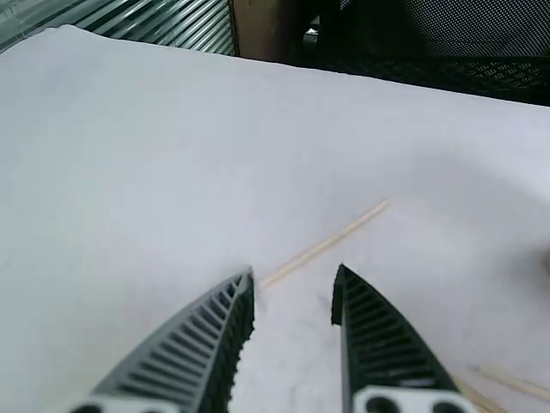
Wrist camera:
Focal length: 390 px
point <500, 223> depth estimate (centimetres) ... 26.9
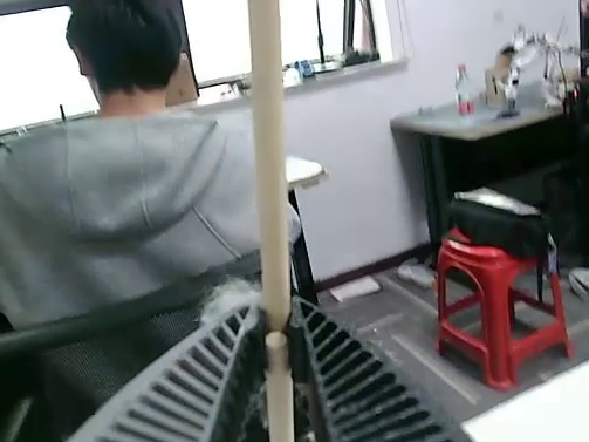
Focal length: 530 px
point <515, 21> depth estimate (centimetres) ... 224.0
